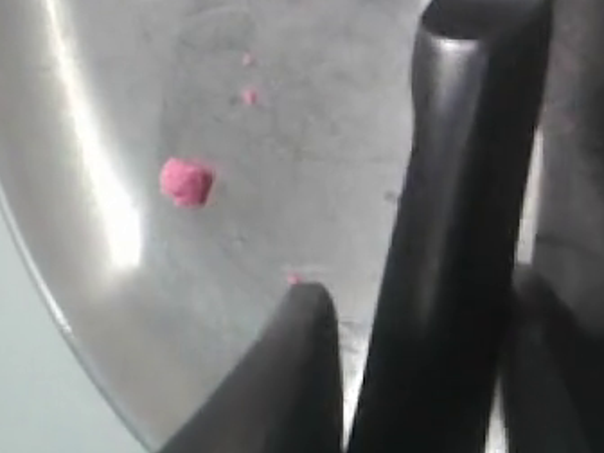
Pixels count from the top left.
Nearer to camera: point (214, 79), or point (389, 356)?
Answer: point (389, 356)
What's the range from the camera to point (182, 252)? (in mm) No need to be exact.
Answer: 178
Give me the difference in range between point (252, 195) and point (383, 195), the first being farther. (in mm) No need to be exact.
Answer: 22
Depth of point (376, 383) from the viewer? (in mm) No need to be exact.
Answer: 103
Now find how far point (259, 274) is from point (376, 383). (in mm) No need to be exact.
Answer: 63
Range to point (259, 274)? (in mm) No need to be exact.
Answer: 163
how far is point (383, 195) from point (252, 195) in real life
(in mm) No need to be exact.
Answer: 31
